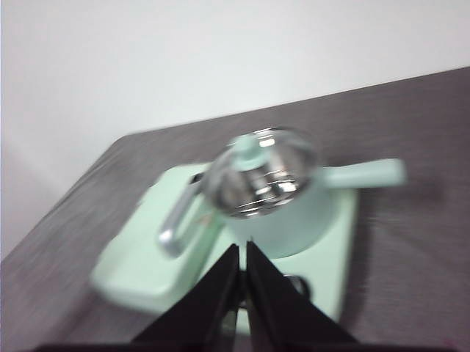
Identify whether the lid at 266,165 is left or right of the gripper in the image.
right

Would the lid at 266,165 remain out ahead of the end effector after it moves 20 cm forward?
yes

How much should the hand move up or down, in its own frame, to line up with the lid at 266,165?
down 6.2 cm

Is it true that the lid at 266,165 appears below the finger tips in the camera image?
no

